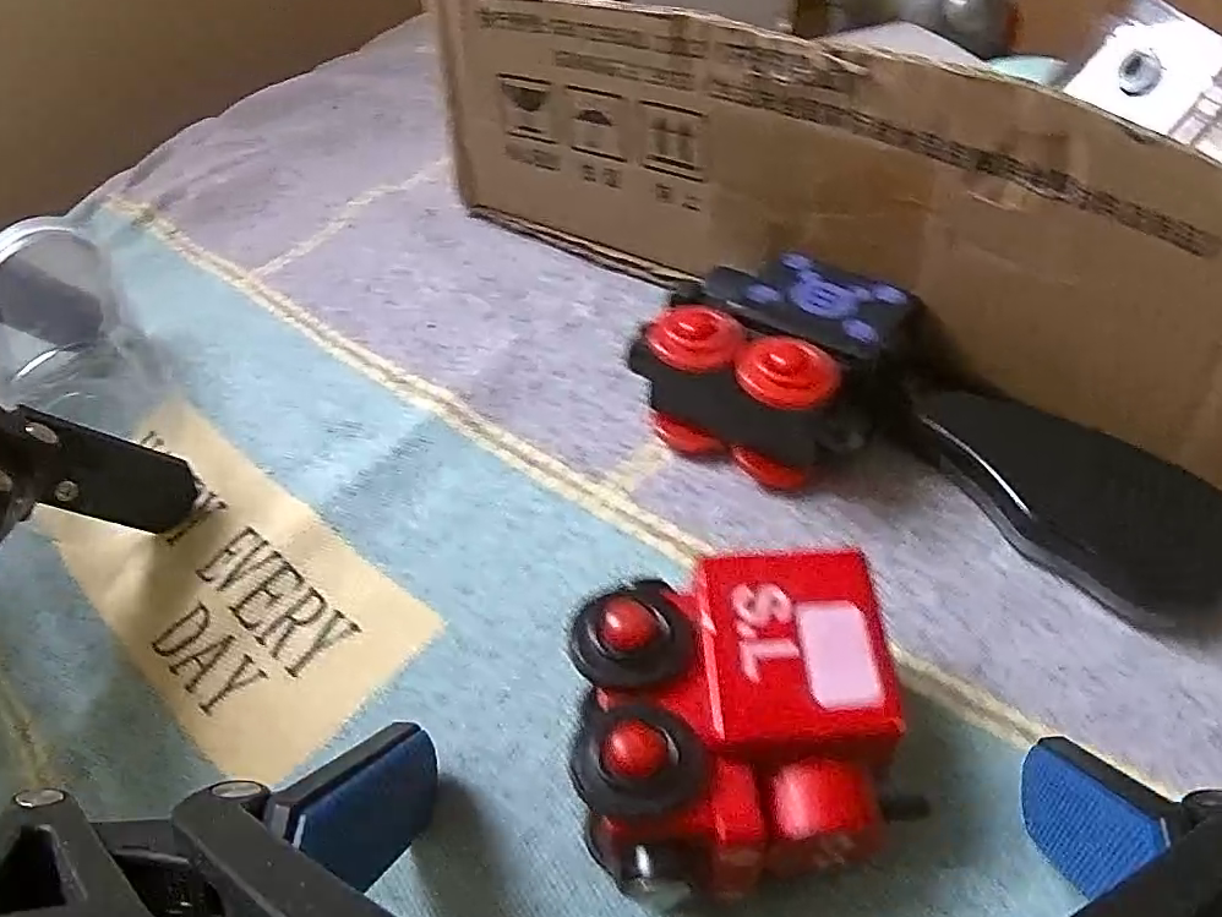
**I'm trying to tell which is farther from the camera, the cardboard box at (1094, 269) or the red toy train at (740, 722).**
the cardboard box

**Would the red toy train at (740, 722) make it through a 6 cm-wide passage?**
yes

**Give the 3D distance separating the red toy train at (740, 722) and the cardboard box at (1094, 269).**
around 4.6 in

